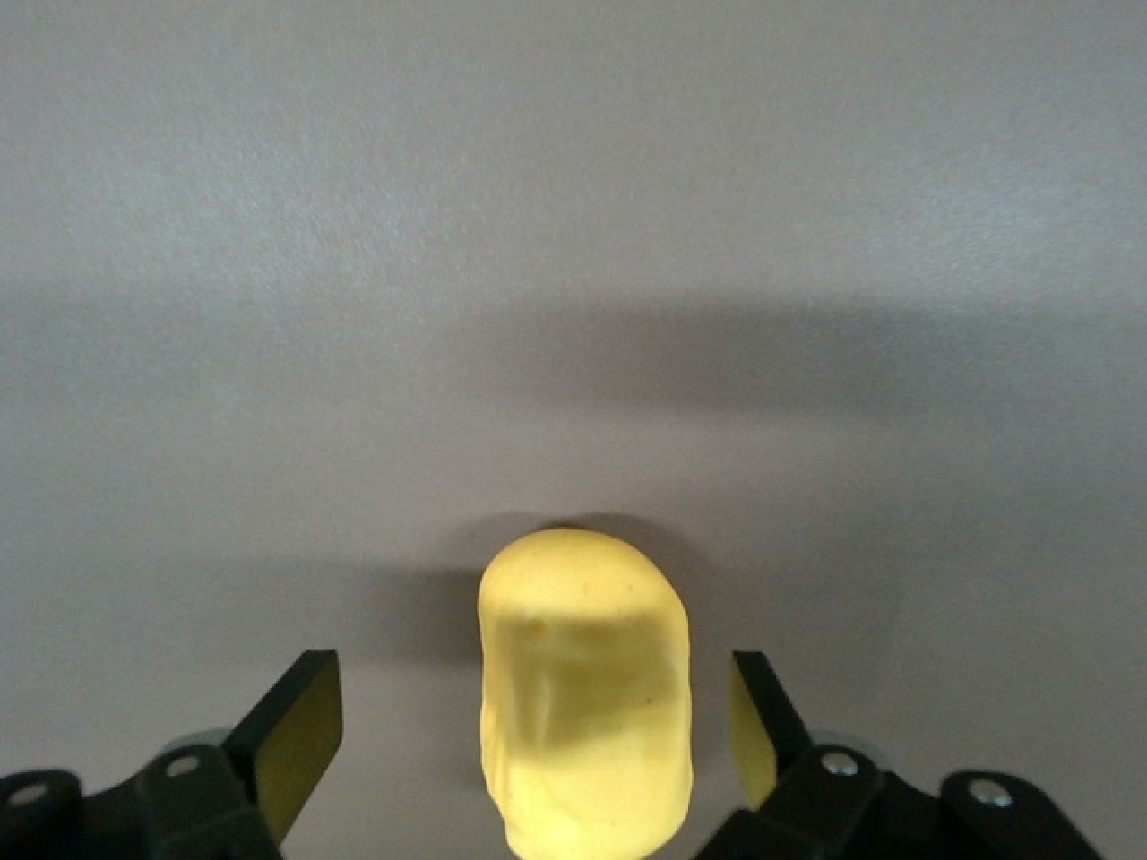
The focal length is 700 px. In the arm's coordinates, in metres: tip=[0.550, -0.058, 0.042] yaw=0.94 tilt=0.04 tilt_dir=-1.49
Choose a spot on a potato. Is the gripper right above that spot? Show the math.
Potato: at (586, 708)
Going straight down, the gripper lands at: (535, 700)
Gap right in the image ≈ 0.012 m
Gap up in the image ≈ 0.002 m
Image right, in the arm's axes = (cos(yaw), sin(yaw)) = (cos(0.94), sin(0.94)) = (0.590, 0.808)
Image up, in the arm's axes = (-sin(yaw), cos(yaw)) = (-0.808, 0.590)
Move = gap right × image right + gap up × image up = 0.012 × (0.590, 0.808) + 0.002 × (-0.808, 0.590) = (0.005, 0.011) m
Goal = tip + move = (0.550, -0.058) + (0.005, 0.011) = (0.555, -0.047) m
Length of the move = √(0.005² + 0.011²) = 0.012 m
Lined up (within 0.02 m)? 0.012 < 0.02, so yes
